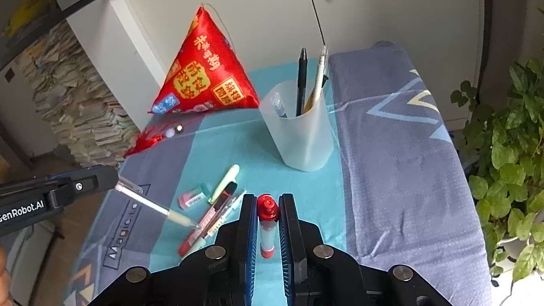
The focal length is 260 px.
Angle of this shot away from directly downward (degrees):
46
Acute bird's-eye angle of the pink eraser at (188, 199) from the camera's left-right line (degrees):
28
